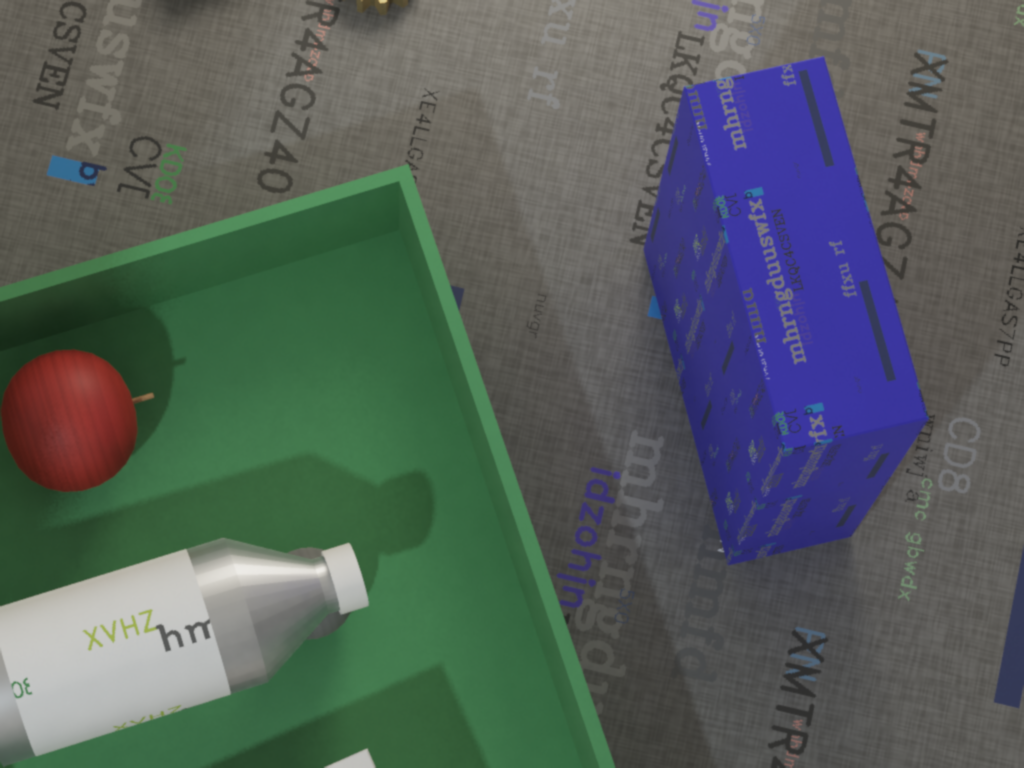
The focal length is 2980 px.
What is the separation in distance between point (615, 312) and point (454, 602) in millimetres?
165

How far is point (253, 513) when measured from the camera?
4.673 feet

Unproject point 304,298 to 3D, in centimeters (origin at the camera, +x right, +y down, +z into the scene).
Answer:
(-10.1, -4.2, 145.4)

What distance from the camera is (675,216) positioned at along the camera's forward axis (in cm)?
135.2

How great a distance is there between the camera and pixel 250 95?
1485 mm

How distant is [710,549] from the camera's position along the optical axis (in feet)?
4.694

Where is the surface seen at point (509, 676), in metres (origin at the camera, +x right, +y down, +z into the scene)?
(-0.001, 0.138, 1.408)

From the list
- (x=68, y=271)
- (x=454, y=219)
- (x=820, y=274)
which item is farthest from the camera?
(x=454, y=219)

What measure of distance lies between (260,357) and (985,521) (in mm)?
360

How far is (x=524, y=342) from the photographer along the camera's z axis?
1455 millimetres

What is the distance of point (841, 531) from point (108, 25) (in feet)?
1.455

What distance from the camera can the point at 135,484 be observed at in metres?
1.426

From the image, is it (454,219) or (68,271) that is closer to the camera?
(68,271)

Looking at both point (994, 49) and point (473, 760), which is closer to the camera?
point (473, 760)

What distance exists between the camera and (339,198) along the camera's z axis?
1.393 meters

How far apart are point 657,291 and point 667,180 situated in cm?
11.3

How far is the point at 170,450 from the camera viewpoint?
4.696ft
